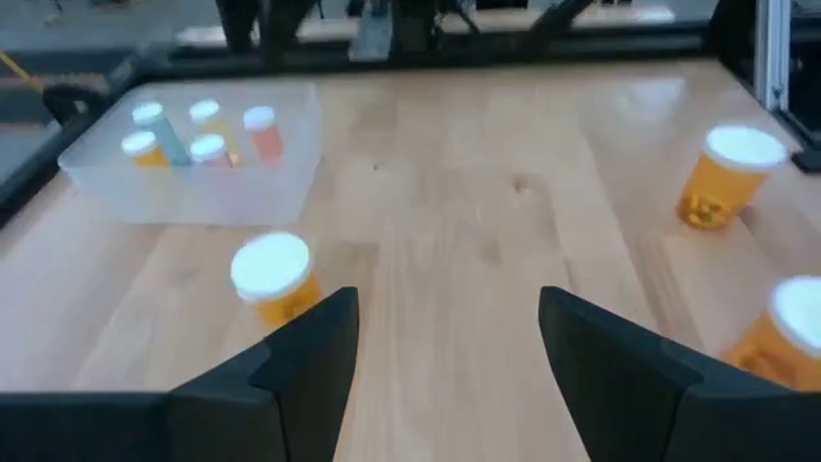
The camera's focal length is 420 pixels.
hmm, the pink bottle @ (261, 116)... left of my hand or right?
Hmm, left.
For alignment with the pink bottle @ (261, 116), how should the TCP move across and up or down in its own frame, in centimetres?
The gripper should go 14.1 centimetres to the left and 3.1 centimetres up.
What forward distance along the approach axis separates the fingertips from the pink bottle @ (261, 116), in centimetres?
26.7 centimetres or so.
